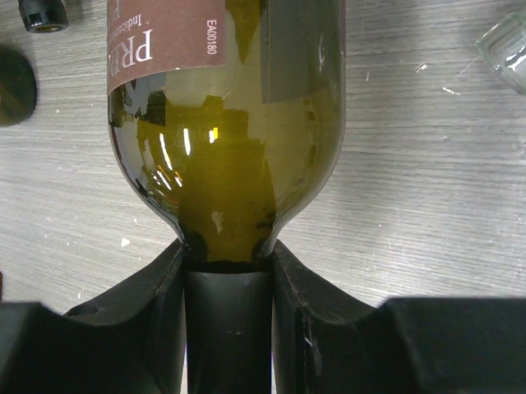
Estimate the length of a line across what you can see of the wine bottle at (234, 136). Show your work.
Actual span: about 6.5 cm
Edge pixels: (111, 136), (342, 136)
Apparent span = 342 - 111 = 231 px
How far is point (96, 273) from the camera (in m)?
0.346
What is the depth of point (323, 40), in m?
0.091
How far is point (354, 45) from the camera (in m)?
0.188
